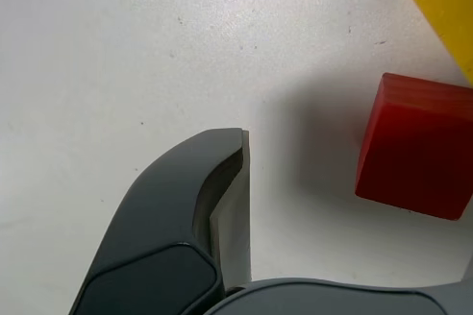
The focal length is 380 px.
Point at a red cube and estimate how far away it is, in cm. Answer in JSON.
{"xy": [429, 146], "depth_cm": 13.0}
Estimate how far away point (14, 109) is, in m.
0.243
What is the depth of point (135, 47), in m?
0.191
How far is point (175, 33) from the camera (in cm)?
18.0
